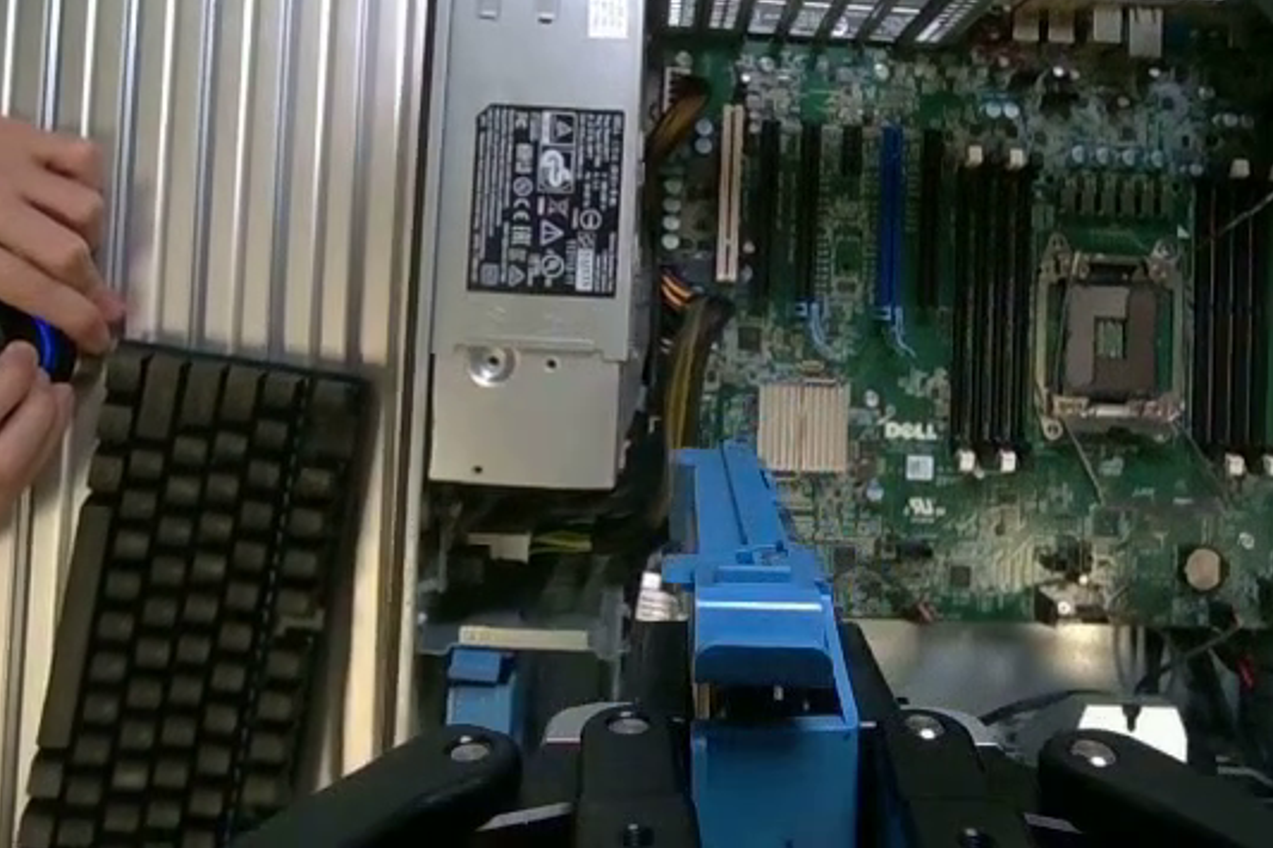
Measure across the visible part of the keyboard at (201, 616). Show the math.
Real size ≈ 12.1 cm
Edge pixels: (67, 590), (323, 640)
Size in the image = √((323 - 67)² + (640 - 590)²) = 261 px
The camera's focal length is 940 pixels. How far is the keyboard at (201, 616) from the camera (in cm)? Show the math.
Distance from the camera = focal length × real size / size in the image = 940 × 12.1 / 261 = 43.6 cm
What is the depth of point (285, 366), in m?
0.465
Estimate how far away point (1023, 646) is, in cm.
47.4
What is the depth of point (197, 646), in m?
0.436
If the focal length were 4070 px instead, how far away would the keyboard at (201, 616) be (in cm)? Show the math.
Distance from the camera = focal length × real size / size in the image = 4070 × 12.1 / 261 = 188.7 cm
